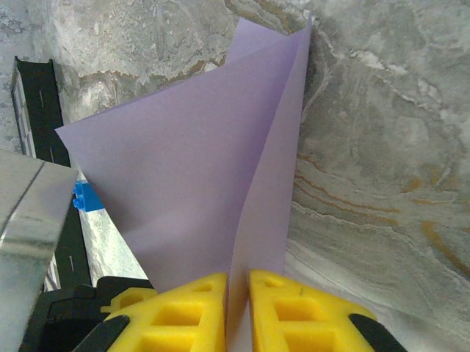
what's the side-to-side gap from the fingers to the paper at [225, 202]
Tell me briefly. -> Looks like 0.5 cm left.
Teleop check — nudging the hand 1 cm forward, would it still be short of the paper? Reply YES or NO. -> YES
